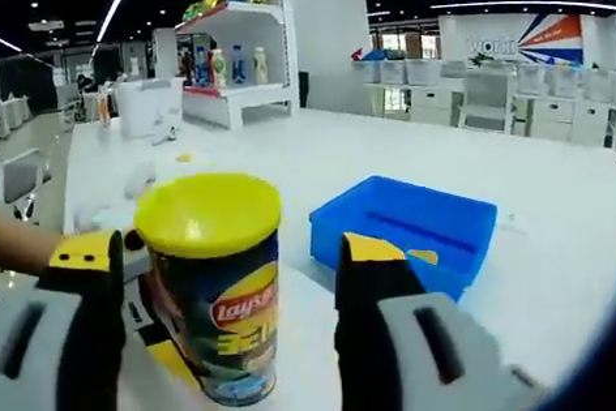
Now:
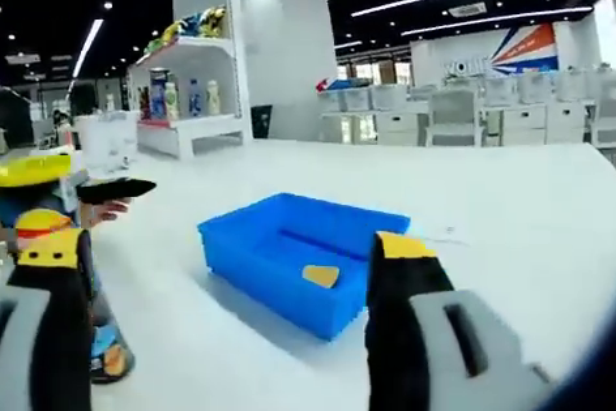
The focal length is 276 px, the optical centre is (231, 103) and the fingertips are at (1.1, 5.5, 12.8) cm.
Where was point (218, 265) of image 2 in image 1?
[321, 253]
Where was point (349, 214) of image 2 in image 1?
[442, 200]
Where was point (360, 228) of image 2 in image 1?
[455, 215]
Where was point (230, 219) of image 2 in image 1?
[336, 206]
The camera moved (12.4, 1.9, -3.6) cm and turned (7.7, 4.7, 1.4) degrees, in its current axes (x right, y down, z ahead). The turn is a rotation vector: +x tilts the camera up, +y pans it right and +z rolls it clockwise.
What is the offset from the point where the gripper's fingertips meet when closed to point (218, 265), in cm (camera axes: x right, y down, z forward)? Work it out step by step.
Match in image 1: (321, 253)
Lens distortion: too large to triangulate
Depth ≈ 31.4 cm
Right of the camera ≈ -1.7 cm
Down from the camera ≈ 21.1 cm
From the fingertips = (right, down, depth) - fingertips = (-1.7, 21.1, 31.4) - (1.1, 5.5, 12.8) = (-2.8, 15.6, 18.6) cm
Is that point where the fingertips would close? no
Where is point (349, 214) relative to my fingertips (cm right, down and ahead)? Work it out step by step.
Match in image 1: (442, 200)
Lens distortion: too large to triangulate
Depth ≈ 32.8 cm
Right of the camera ≈ 16.0 cm
Down from the camera ≈ 15.1 cm
From the fingertips = (right, down, depth) - fingertips = (16.0, 15.1, 32.8) - (1.1, 5.5, 12.8) = (14.9, 9.6, 20.0) cm
Is that point where the fingertips would close? no
